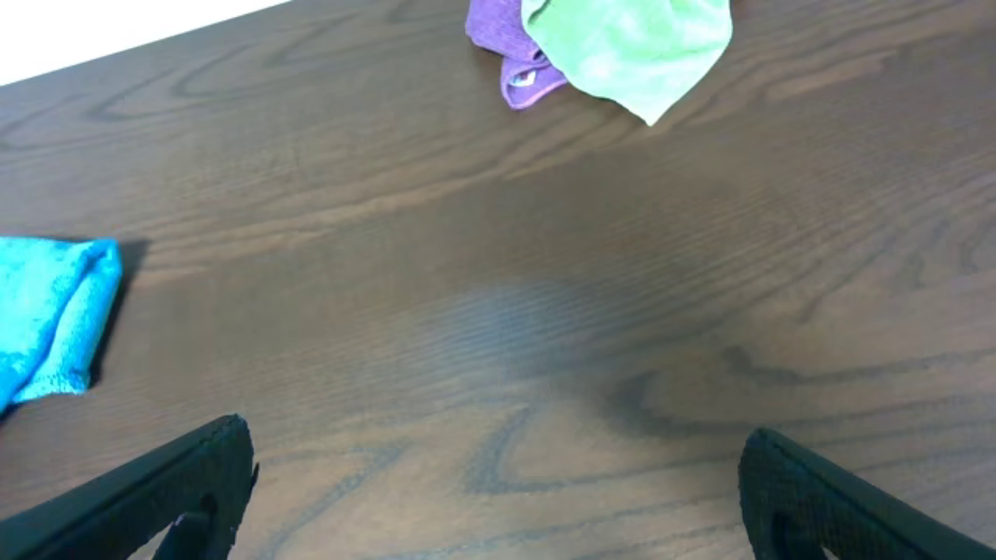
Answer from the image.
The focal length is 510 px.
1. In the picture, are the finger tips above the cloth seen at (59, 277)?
no
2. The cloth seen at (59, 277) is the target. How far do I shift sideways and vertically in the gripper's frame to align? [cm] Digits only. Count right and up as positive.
-33.6, -8.8
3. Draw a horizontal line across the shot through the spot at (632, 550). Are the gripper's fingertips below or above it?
above
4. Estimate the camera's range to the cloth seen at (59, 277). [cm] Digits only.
38.5
